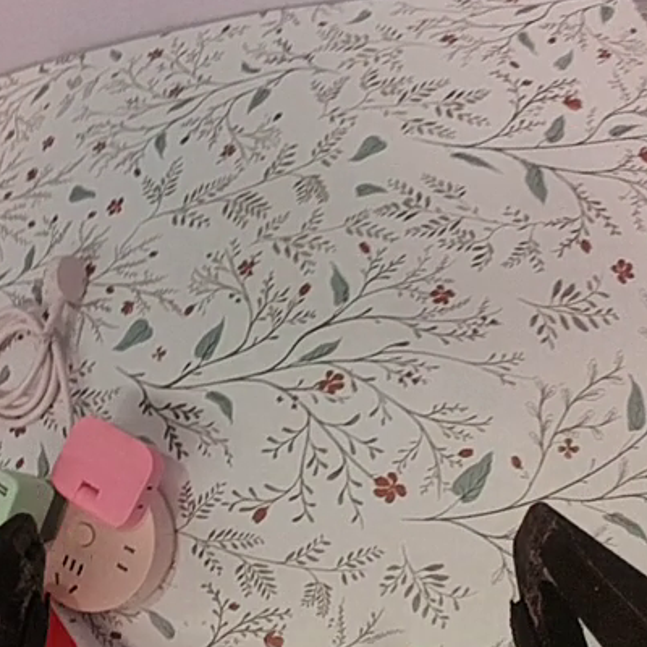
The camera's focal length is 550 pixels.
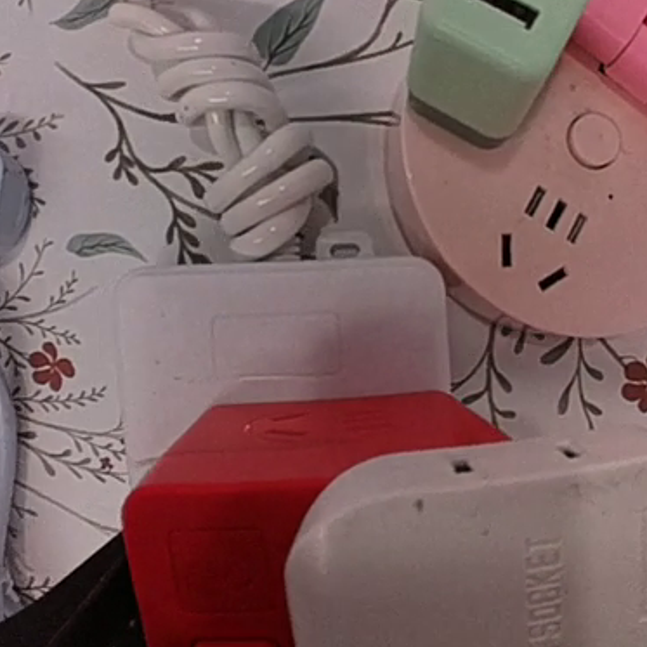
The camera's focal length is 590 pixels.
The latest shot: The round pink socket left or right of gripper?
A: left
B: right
B

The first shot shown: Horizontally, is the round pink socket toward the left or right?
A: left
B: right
A

